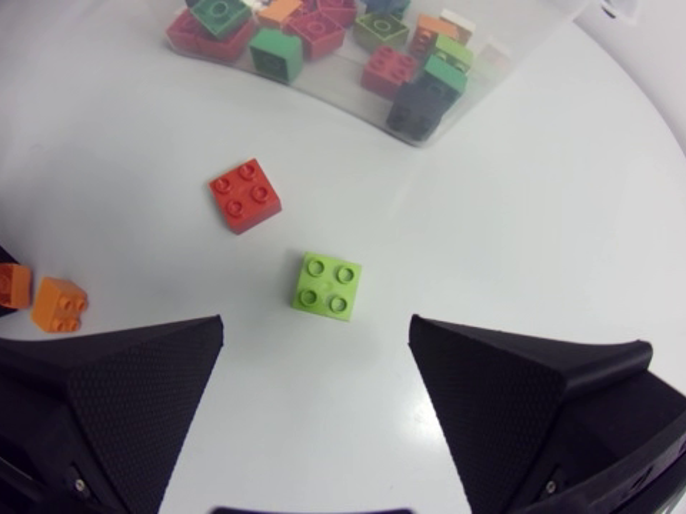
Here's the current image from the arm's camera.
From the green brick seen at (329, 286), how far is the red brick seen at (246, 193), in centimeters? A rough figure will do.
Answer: That's roughly 7 centimeters.
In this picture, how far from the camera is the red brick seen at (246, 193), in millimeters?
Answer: Roughly 174 millimeters from the viewpoint.
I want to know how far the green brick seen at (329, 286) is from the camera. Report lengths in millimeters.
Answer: Close to 172 millimeters.
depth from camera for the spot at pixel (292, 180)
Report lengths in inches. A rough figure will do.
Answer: Close to 8 inches.
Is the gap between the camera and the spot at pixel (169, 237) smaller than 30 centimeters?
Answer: yep
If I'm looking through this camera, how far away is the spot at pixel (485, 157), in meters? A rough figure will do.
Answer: The spot at pixel (485, 157) sits about 0.22 meters away.
